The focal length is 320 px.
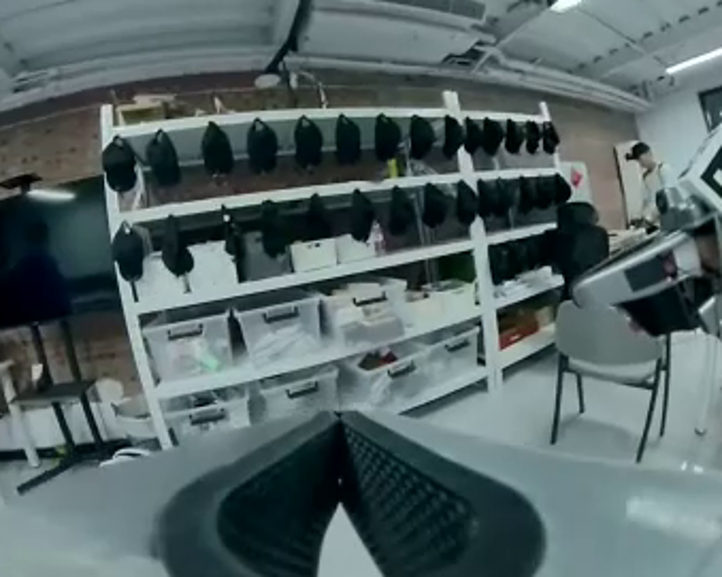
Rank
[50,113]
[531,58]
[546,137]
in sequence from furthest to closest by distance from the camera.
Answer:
[531,58] → [546,137] → [50,113]

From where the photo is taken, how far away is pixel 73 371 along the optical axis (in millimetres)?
1409

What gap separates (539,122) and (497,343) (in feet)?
5.324

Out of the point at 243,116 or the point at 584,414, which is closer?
the point at 243,116

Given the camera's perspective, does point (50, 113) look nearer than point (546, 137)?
Yes

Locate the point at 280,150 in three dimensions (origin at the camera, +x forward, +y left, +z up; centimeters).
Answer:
(185.4, 50.2, 86.9)

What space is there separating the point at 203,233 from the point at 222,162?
22.93 inches

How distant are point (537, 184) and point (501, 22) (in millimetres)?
1477

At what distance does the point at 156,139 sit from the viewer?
117.1 centimetres

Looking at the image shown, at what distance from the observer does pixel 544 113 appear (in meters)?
2.102

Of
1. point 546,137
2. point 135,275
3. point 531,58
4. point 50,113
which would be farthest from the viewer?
point 531,58

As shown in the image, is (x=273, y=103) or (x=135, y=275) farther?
(x=273, y=103)

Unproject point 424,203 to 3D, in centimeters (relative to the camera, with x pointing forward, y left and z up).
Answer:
(173.4, -36.0, 46.6)

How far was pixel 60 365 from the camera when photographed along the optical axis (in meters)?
1.575

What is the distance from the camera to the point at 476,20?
1712mm

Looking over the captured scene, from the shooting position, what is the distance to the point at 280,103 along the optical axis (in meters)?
1.943

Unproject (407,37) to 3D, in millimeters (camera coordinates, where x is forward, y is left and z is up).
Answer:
(1837, -367, 1727)

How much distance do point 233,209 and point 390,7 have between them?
1570 mm

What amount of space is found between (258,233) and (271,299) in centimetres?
50.9

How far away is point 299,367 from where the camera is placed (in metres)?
1.567

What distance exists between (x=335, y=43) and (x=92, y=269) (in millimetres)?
2053

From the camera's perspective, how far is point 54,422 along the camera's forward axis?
61.45 inches

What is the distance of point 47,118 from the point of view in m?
1.369
